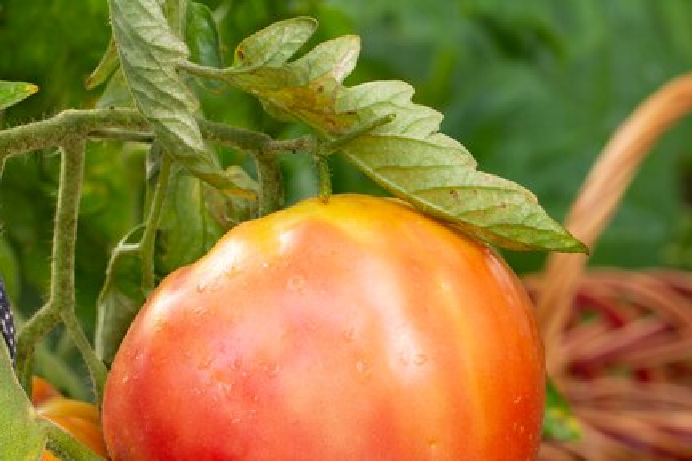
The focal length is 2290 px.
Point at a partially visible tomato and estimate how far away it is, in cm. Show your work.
Pixel: (333, 404)
Edge pixels: (106, 426), (542, 384)
Size in pixels = √((542 − 106)² + (426 − 384)²) = 438 px
Physical size ≈ 9.3 cm
Distance = focal length × physical size / size in pixels = 2290 × 9.3 / 438 = 48.6 cm
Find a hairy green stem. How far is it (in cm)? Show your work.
Pixel: (61, 272)
Edge pixels: (26, 388), (74, 138)
Size in pixels = √((74 − 26)² + (388 − 138)²) = 255 px
Physical size ≈ 5.7 cm
Distance = focal length × physical size / size in pixels = 2290 × 5.7 / 255 = 51.2 cm
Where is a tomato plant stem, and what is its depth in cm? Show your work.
Pixel: (154, 226)
Edge pixels: (143, 293), (165, 154)
Size in pixels = √((165 − 143)² + (293 − 154)²) = 141 px
Physical size ≈ 3.3 cm
Distance = focal length × physical size / size in pixels = 2290 × 3.3 / 141 = 53.6 cm
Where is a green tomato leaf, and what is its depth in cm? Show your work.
Pixel: (442, 172)
Edge pixels: (337, 98), (583, 252)
Size in pixels = √((583 − 337)² + (252 − 98)²) = 290 px
Physical size ≈ 6.4 cm
Distance = focal length × physical size / size in pixels = 2290 × 6.4 / 290 = 50.5 cm
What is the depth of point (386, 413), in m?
0.48
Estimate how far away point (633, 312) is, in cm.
161.7
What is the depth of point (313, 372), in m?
0.48
